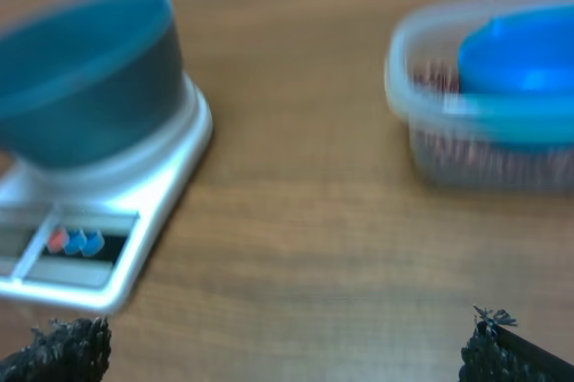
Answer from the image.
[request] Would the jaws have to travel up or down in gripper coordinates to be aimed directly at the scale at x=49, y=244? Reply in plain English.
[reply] Shift down.
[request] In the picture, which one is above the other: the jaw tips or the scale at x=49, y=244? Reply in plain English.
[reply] In the picture, the scale at x=49, y=244 is above the jaw tips.
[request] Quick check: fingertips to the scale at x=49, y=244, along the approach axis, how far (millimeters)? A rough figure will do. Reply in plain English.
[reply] Estimated 137 millimeters.
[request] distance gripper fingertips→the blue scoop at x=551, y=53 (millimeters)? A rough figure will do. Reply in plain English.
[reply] I'd put it at 245 millimeters.
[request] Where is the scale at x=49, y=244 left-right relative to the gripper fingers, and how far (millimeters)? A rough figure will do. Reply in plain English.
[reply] Roughly 161 millimeters to the left.
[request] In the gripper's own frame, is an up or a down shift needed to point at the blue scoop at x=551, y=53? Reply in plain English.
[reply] Shift up.
